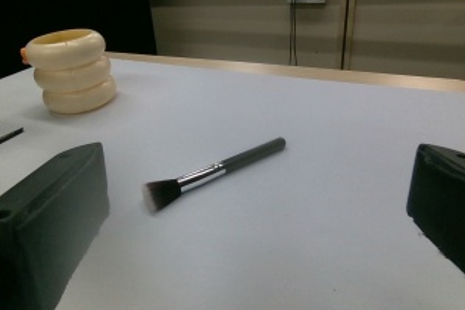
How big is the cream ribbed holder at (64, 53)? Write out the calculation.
Actual size ≈ 9.8 cm
Edges: (35, 80), (109, 62)
Size in pixels = √((109 - 35)² + (80 - 62)²) = 76 px
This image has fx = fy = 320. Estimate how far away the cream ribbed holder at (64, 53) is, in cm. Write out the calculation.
Distance = focal length · actual size / size in pixels = 320 · 9.8 / 76 = 41.3 cm
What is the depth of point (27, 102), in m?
0.50
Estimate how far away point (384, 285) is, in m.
0.19
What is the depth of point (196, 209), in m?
0.26
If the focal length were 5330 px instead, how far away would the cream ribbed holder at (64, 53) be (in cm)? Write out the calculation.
Distance = focal length · actual size / size in pixels = 5330 · 9.8 / 76 = 687.3 cm
